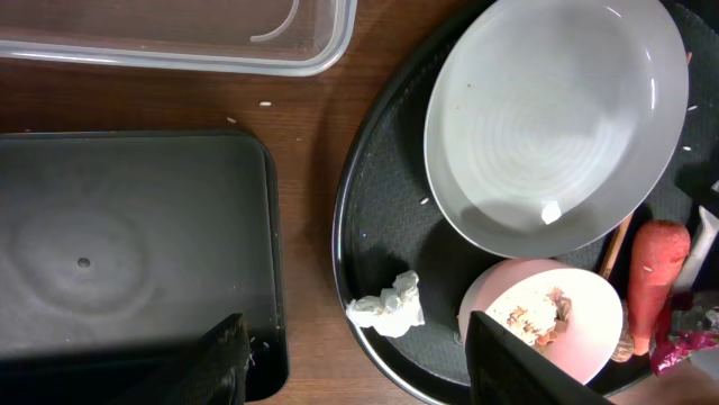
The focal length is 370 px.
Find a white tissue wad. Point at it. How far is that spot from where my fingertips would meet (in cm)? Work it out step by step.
Where the fingertips would meet: pixel (356, 332), depth ~ 9.5 cm
White tissue wad: pixel (390, 311), depth ~ 25.5 cm
Forward = object depth - fingertip depth = 25.5 - 9.5 = 16.0 cm
Right of the fingertips ~ 2.2 cm
Down from the fingertips ~ 4.2 cm
Total distance = sqrt(forward**2 + right**2 + down**2) = sqrt(16.0**2 + 2.2**2 + 4.2**2) = 16.7 cm
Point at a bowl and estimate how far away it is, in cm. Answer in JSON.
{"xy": [557, 108], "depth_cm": 25.3}
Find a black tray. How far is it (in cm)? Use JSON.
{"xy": [396, 236], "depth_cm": 26.8}
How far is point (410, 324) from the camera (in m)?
0.263
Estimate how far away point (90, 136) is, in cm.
22.0
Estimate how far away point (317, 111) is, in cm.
23.6
